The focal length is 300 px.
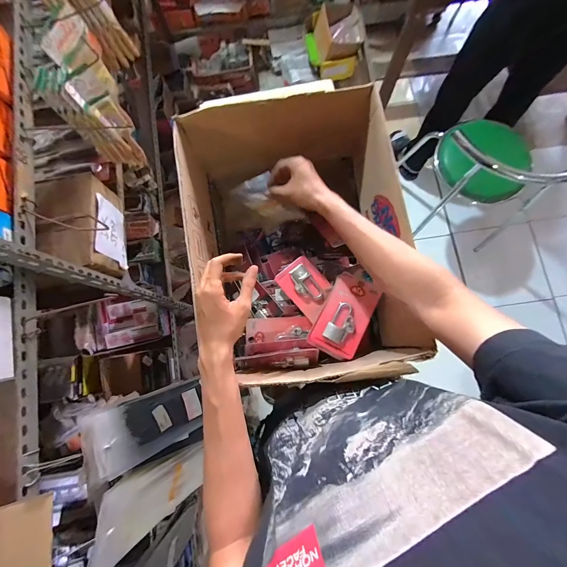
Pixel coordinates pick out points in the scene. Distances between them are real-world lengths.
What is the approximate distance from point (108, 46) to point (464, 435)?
3.471 feet

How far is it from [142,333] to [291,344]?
591 millimetres

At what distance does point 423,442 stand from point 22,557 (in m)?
0.491

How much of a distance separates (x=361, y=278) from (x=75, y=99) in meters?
0.620

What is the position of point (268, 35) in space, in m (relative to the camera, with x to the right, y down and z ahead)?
(-0.080, -1.358, 1.617)

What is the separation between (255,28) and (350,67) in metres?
0.557

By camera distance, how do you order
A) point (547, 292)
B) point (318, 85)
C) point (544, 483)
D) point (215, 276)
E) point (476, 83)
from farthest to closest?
point (547, 292)
point (476, 83)
point (318, 85)
point (215, 276)
point (544, 483)

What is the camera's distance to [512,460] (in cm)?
19.5

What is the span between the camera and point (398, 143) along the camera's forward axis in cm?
161.3

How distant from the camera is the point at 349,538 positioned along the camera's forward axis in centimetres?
20.0

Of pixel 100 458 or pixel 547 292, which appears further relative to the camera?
pixel 547 292

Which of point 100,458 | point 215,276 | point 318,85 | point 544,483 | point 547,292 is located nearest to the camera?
point 544,483

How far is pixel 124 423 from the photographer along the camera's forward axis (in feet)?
1.630

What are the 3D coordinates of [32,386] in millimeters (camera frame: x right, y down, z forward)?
(-359, 147, 422)

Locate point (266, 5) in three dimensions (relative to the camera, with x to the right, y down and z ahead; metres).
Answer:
(-0.090, -1.453, 1.546)

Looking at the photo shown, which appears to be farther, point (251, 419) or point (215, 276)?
point (251, 419)

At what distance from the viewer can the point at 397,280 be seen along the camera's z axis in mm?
388

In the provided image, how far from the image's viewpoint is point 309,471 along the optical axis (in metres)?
0.288

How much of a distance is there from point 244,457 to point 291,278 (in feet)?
1.033

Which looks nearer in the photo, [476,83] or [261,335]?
[261,335]

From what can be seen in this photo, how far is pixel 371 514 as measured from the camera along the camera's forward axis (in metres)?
0.211

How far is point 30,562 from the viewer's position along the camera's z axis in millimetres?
360

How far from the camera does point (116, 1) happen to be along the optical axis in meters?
1.115
